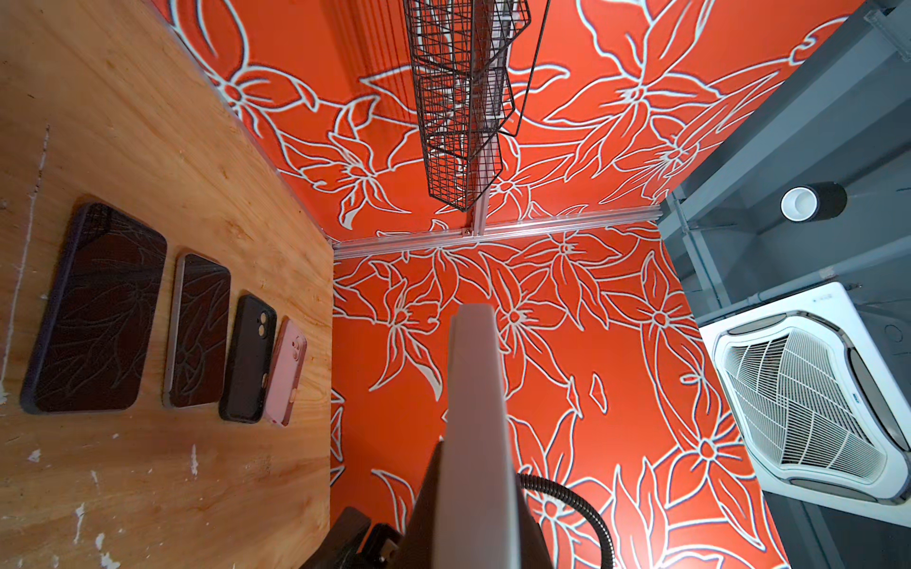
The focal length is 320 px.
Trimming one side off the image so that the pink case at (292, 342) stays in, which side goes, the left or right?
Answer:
right
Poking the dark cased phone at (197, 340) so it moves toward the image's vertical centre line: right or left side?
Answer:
left
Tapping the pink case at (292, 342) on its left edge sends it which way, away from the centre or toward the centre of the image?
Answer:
toward the centre
